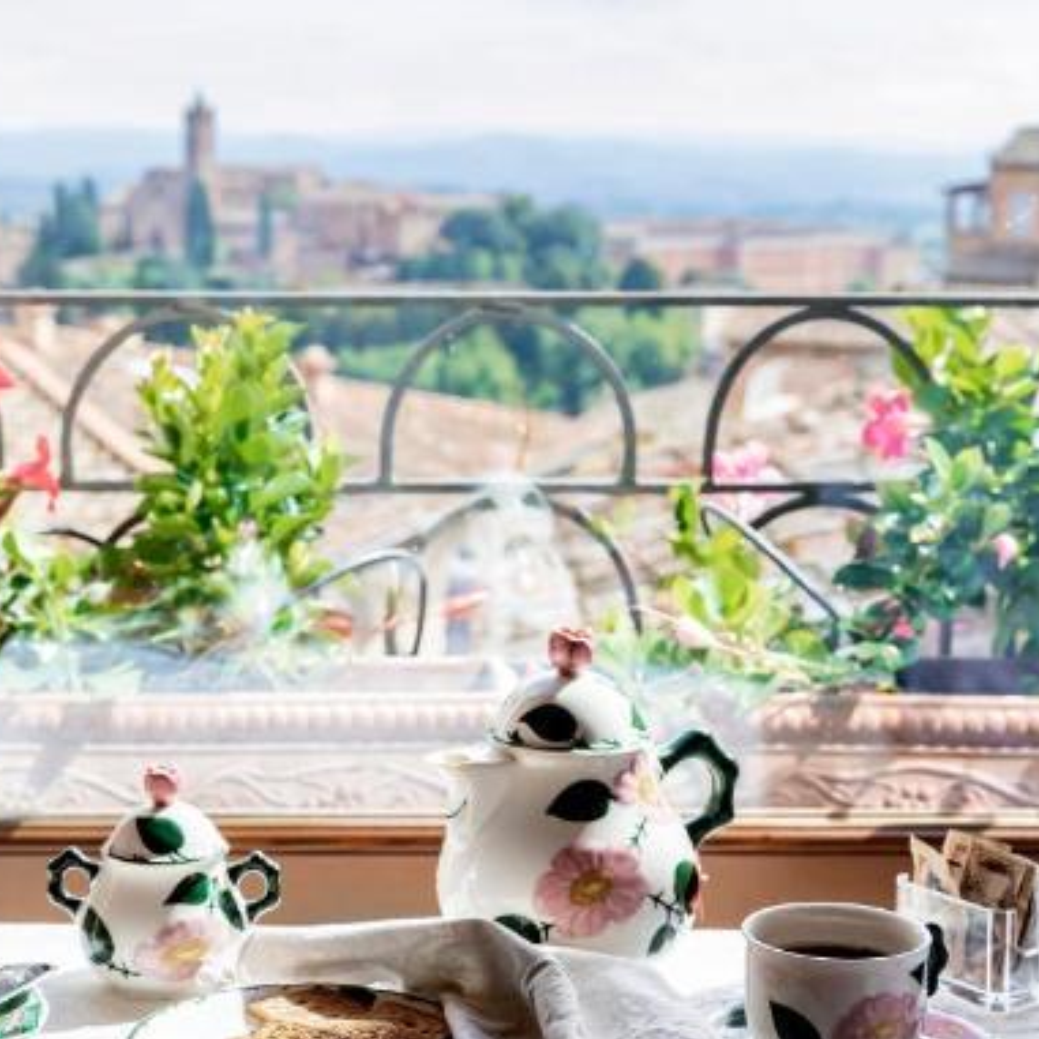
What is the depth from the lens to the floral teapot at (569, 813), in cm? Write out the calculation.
Opposite edges: (574, 628), (460, 919)
Physical size across the view: about 18.8 cm
Size in pixels = sqrt((574 - 460)^2 + (919 - 628)^2) = 313 px
Focal length: about 2390 px
Depth = focal length * physical size / size in pixels = 2390 * 18.8 / 313 = 143.6 cm
